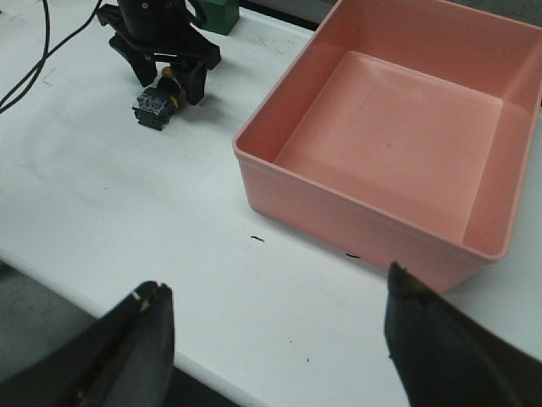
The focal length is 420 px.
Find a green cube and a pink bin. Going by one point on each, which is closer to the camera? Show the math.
Green cube: at (224, 16), depth ≈ 59.2 cm
Pink bin: at (386, 147), depth ≈ 49.5 cm
Compare the depths: 49.5 < 59.2
Closer: pink bin
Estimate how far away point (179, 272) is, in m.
0.409
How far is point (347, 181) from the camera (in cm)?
46.7
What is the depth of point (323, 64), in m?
0.514
